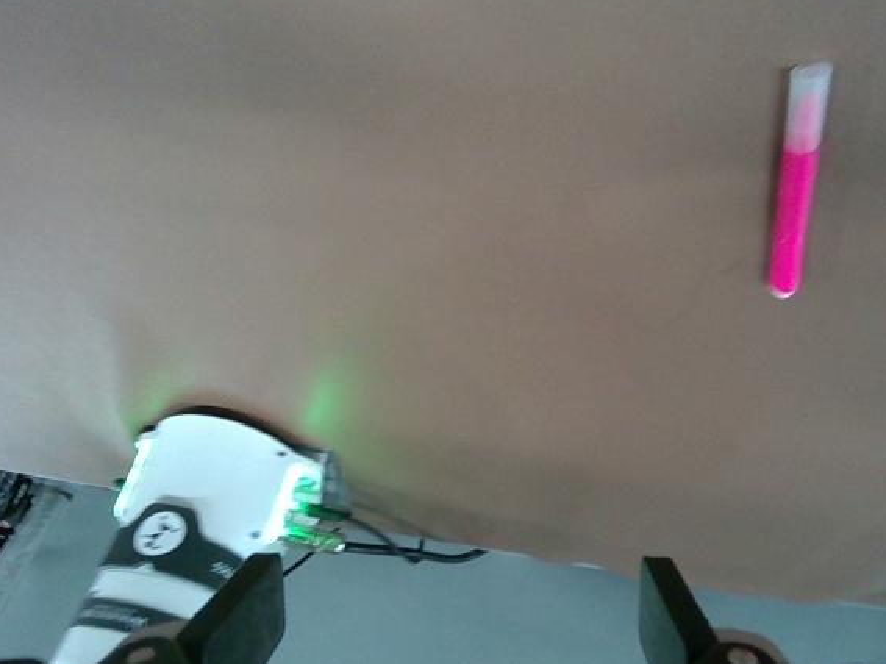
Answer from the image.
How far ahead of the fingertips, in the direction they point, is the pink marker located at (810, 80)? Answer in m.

0.108 metres

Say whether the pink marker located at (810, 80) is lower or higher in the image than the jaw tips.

higher

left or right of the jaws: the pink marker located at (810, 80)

right

